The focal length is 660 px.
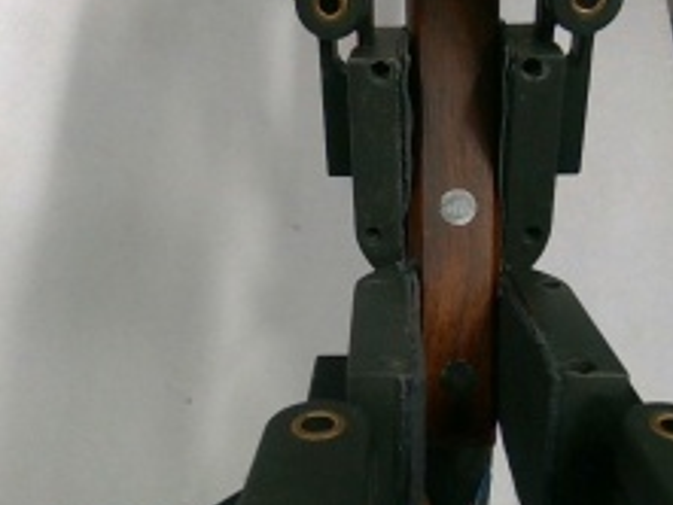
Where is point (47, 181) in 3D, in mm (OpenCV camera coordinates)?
(-73, -18, 177)

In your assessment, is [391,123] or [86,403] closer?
[391,123]

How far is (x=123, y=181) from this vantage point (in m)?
0.176

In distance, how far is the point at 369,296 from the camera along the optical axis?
9.1 cm

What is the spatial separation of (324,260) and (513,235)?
8.0 cm

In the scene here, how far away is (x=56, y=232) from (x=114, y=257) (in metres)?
0.016

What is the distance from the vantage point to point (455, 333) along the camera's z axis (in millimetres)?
94

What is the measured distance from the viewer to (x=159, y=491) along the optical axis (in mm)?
150

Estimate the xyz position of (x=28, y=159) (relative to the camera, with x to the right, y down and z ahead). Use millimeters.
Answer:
(-79, -24, 179)

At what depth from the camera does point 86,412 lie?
15.7cm

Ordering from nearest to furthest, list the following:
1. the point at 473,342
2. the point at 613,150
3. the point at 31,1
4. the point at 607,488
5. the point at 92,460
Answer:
1. the point at 607,488
2. the point at 473,342
3. the point at 92,460
4. the point at 613,150
5. the point at 31,1

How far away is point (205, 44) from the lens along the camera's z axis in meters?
0.190

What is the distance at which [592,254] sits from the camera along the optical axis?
16.6 cm

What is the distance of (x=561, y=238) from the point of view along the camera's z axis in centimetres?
16.7

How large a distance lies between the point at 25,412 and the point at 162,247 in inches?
1.92

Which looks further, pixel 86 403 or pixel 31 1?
pixel 31 1

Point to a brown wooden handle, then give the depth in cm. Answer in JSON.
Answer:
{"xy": [455, 144], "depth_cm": 9.3}

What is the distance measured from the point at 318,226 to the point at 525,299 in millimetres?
89
